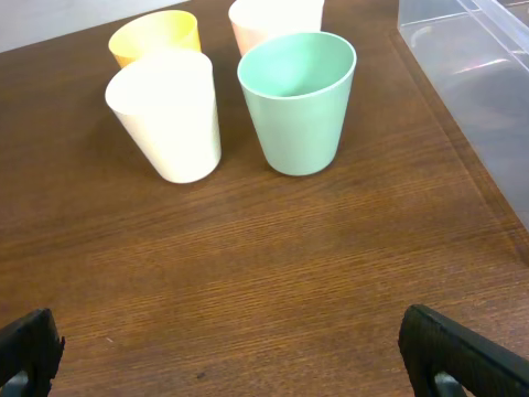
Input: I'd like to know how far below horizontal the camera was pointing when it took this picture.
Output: 51°
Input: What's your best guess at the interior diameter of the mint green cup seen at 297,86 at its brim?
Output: 0.071 m
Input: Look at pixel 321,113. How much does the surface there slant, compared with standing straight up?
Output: 9°
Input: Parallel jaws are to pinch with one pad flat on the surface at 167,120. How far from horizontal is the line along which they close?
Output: 5°
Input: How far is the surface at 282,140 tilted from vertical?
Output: 10°
